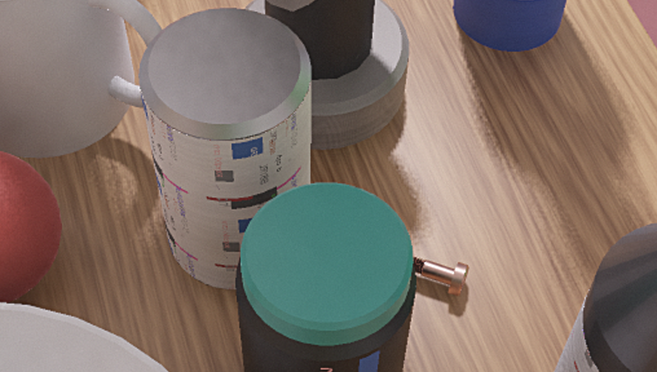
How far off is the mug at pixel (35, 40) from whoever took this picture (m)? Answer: 0.494 meters
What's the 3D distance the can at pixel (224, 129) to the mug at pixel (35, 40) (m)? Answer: 0.121 meters
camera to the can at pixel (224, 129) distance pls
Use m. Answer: 0.422 meters
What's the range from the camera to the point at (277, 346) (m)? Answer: 0.398 meters
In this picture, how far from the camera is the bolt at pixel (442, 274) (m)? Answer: 0.515 meters
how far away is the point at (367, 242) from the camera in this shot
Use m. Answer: 0.399 meters
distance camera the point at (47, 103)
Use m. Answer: 0.529 meters
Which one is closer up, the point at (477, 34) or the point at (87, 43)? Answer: the point at (87, 43)
